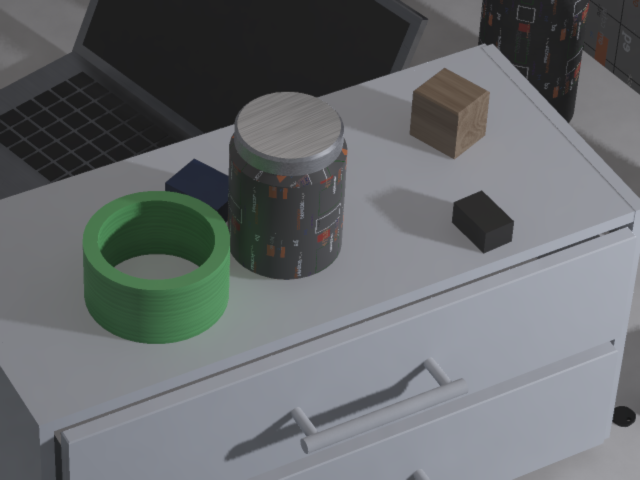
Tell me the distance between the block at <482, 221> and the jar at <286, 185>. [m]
0.16 m
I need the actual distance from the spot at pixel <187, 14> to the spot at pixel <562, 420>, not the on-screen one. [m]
0.51 m
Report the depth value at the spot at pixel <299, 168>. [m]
1.67 m
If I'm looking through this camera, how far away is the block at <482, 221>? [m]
1.76 m
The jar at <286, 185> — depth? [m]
1.68 m
